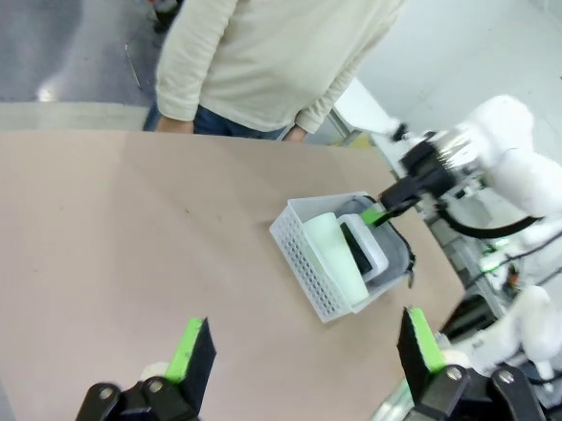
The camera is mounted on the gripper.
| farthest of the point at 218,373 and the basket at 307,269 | the basket at 307,269 |
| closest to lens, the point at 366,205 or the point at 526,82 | the point at 366,205 |
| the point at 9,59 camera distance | 1408mm |
